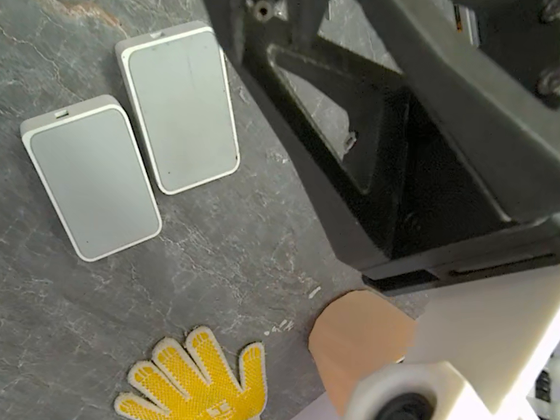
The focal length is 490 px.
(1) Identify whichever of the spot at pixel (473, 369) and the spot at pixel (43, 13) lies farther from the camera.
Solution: the spot at pixel (43, 13)
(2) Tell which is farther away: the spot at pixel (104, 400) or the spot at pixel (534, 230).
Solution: the spot at pixel (104, 400)
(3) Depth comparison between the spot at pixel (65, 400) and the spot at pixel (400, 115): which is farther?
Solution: the spot at pixel (65, 400)
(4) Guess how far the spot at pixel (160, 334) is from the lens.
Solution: 47.4 centimeters
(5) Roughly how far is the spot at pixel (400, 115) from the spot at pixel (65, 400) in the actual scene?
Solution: 42.8 centimeters
